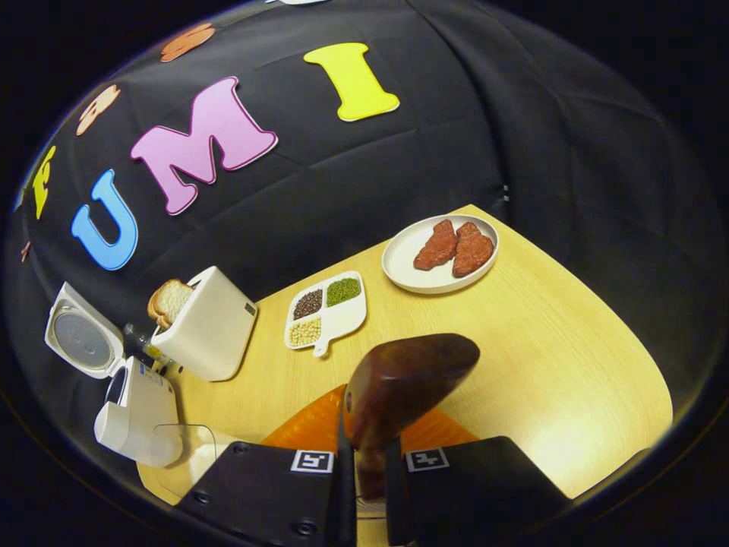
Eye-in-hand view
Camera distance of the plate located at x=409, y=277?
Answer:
approx. 38.3 centimetres
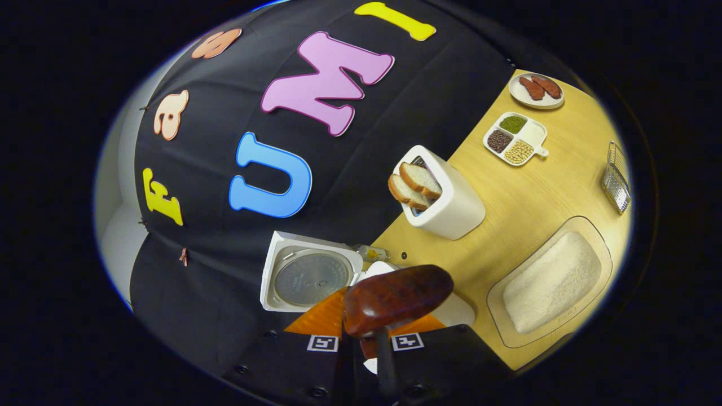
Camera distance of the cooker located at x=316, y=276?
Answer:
approx. 38.5 centimetres
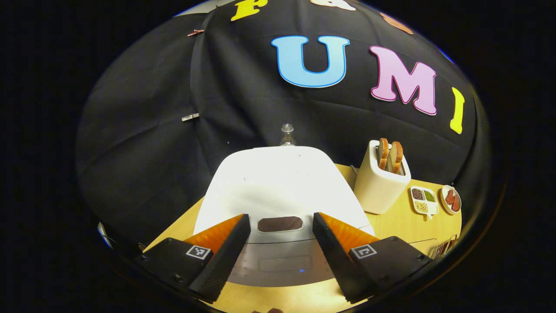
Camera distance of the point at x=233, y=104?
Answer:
approx. 60.8 centimetres
